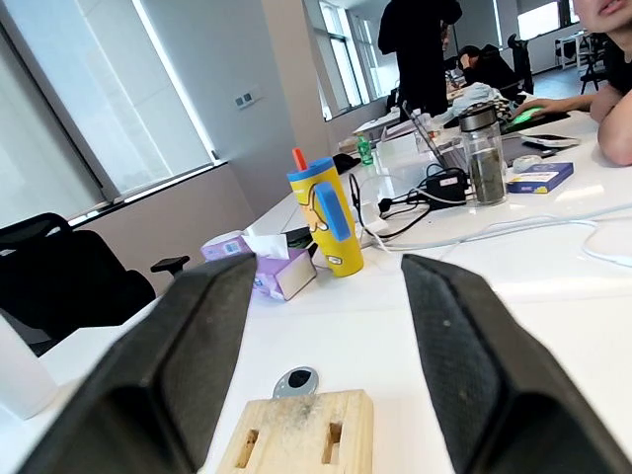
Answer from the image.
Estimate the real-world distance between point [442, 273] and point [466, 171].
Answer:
27.3 inches
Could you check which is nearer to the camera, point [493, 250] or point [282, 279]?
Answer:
Point [493, 250]
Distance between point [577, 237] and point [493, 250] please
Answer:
4.1 inches
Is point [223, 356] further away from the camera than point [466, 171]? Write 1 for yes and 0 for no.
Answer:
0
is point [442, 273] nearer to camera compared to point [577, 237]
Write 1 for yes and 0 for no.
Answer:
1
